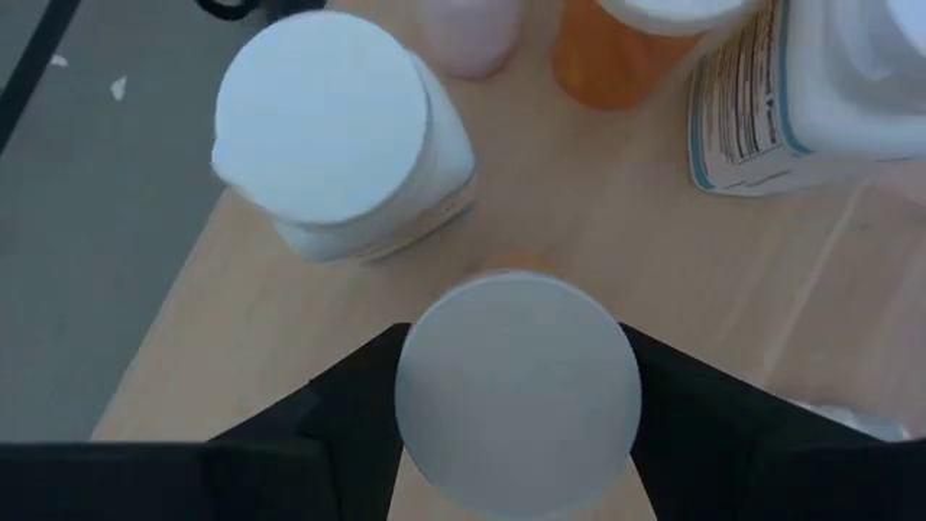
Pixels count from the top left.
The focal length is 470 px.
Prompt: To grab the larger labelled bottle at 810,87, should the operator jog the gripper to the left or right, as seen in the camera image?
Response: Right.

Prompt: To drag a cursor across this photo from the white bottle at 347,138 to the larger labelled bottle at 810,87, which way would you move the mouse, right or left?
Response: Right.

